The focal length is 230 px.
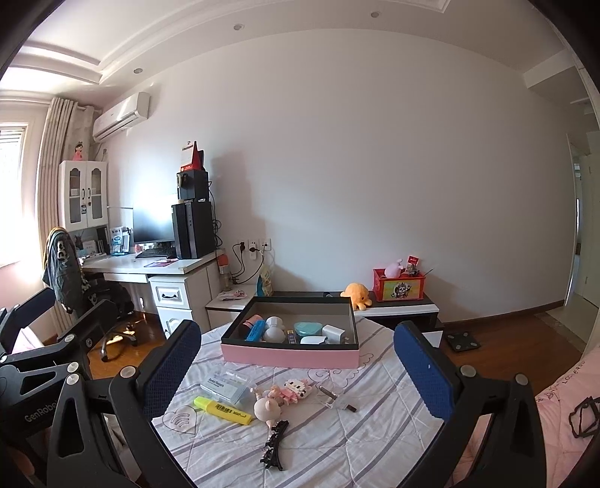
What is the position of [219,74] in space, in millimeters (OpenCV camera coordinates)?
(-654, -1560, 1437)

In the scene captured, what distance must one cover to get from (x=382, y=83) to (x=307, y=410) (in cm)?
195.8

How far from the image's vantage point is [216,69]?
1427 mm

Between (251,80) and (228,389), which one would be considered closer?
(228,389)

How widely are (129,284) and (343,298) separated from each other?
2.358 metres

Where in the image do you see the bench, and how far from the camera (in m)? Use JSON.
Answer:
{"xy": [375, 432], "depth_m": 0.248}

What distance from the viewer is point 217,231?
1.687m

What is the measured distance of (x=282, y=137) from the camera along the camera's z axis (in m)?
1.495

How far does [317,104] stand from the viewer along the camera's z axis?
55.62 inches

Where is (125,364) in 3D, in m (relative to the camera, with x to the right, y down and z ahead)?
(-1.321, 0.828, 1.282)

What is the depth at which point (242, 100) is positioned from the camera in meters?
1.470

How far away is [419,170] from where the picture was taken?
4.603 feet

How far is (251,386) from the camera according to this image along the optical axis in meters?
0.370

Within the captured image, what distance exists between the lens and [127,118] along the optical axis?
147.7 centimetres

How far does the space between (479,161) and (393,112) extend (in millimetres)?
817

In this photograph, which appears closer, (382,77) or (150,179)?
(382,77)

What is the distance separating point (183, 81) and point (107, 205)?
4.908ft

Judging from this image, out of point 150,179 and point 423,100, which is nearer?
point 423,100
